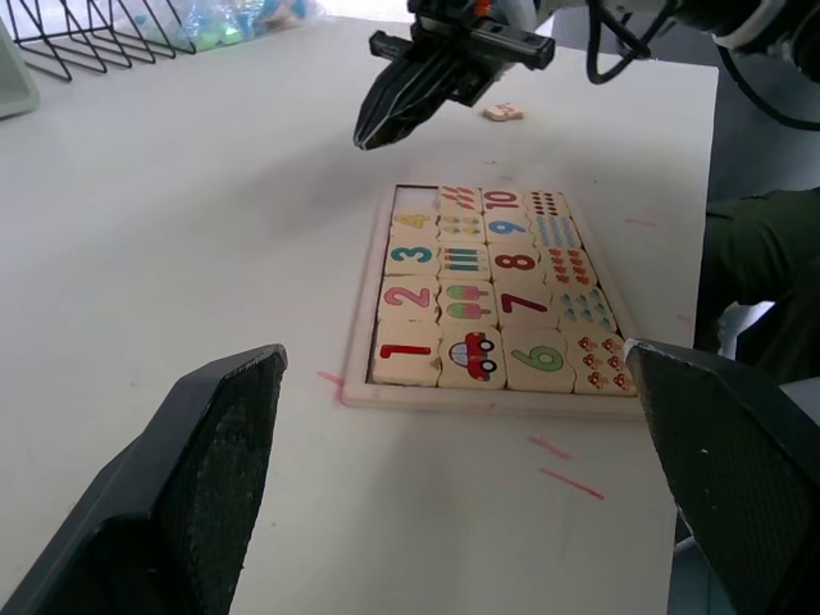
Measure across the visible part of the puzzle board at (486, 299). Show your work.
Real span ≈ 12.9 cm
Endpoints: (360, 293), (622, 306)
Apparent span = √((622 − 360)² + (306 − 293)²) = 262 px
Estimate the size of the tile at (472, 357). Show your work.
Real span ≈ 2.6 cm
Endpoints: (440, 356), (503, 358)
Apparent span = √((503 − 440)² + (358 − 356)²) = 63 px
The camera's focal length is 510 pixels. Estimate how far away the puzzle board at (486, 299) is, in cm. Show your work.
Depth = focal length × real span ÷ apparent span = 510 × 12.9 ÷ 262 = 25.1 cm
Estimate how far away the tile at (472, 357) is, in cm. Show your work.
Depth = focal length × real span ÷ apparent span = 510 × 2.6 ÷ 63 = 21.0 cm
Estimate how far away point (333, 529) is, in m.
0.154
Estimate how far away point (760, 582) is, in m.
0.065
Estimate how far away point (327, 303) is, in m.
0.242
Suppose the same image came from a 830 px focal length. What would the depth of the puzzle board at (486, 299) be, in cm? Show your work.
Depth = focal length × real span ÷ apparent span = 830 × 12.9 ÷ 262 = 40.9 cm
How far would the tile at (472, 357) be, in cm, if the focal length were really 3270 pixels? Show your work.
Depth = focal length × real span ÷ apparent span = 3270 × 2.6 ÷ 63 = 135.0 cm
